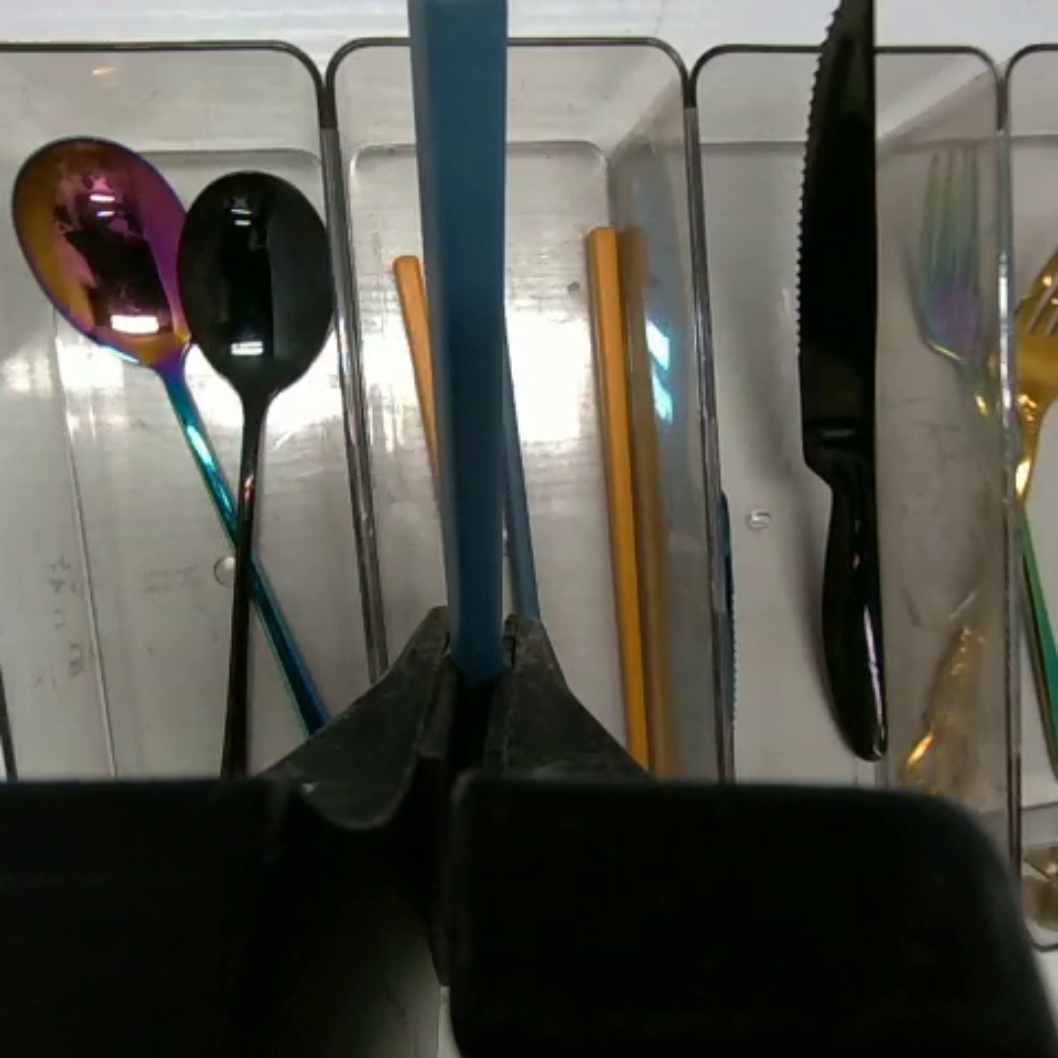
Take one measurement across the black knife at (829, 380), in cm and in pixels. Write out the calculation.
Real size ≈ 1.8 cm
Edges: (800, 381), (873, 379)
Size in the image = √((873 - 800)² + (381 - 379)²) = 73 px
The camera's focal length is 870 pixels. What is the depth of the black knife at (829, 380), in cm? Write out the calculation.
Distance = focal length × real size / size in the image = 870 × 1.8 / 73 = 21.5 cm
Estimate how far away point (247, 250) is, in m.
0.207
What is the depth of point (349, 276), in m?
0.223
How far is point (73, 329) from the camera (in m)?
0.227
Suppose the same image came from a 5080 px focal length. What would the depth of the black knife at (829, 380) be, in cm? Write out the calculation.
Distance = focal length × real size / size in the image = 5080 × 1.8 / 73 = 125.3 cm
